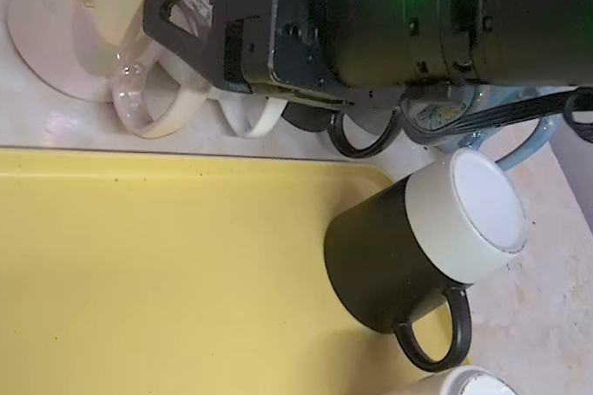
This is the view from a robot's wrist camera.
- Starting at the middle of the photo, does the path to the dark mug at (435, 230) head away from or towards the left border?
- Away from.
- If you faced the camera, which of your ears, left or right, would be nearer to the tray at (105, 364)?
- Right.
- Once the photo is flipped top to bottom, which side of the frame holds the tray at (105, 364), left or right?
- Left.
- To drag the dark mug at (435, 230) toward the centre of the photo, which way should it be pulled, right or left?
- Left.
